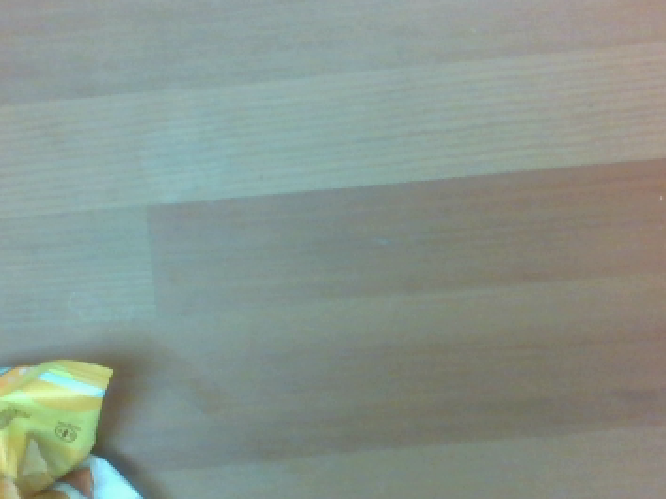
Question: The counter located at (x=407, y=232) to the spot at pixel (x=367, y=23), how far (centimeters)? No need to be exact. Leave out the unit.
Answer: 8

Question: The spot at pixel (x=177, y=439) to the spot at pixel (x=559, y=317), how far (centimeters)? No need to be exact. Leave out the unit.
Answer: 16

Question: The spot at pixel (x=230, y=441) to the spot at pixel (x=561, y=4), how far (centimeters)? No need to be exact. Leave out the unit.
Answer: 21

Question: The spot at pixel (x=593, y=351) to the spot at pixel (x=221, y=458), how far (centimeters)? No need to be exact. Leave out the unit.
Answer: 15

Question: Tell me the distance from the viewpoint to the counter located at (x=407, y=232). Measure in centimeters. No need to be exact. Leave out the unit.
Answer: 45

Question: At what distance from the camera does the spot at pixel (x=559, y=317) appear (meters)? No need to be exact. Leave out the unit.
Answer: 0.45

